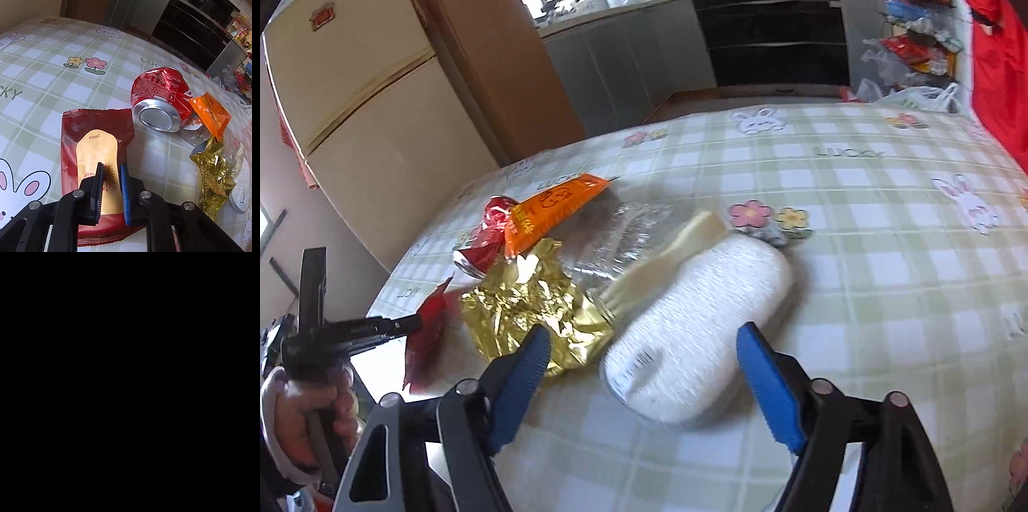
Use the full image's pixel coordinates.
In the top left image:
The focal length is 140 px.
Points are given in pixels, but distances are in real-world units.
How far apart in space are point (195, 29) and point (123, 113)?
1934mm

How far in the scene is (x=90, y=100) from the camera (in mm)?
199

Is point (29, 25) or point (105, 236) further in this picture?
point (29, 25)

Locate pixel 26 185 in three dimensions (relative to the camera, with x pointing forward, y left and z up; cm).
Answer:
(11.2, 10.1, -6.2)

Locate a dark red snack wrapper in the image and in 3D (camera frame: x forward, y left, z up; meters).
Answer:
(97,151), at (0.125, 0.026, -0.023)

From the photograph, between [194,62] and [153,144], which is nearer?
[153,144]

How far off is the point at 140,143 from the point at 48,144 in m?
0.117

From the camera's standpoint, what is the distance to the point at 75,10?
47.3cm

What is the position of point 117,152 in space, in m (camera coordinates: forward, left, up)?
(0.123, 0.008, -0.023)

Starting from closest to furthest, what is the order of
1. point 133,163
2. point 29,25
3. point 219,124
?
point 133,163 < point 219,124 < point 29,25

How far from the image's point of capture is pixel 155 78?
0.213m

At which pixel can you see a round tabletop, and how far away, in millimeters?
(23,119), 146 millimeters

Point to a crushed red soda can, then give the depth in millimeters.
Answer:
(158, 105), 168 millimeters

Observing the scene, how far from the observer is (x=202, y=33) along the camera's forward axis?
1.356 metres

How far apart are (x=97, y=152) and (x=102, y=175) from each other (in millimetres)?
30

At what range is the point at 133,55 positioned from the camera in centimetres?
31.8

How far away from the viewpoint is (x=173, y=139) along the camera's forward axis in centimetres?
21.9

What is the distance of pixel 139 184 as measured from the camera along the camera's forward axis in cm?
9.1

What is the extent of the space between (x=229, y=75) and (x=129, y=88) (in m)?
1.590

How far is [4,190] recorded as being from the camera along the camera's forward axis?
9.8 centimetres
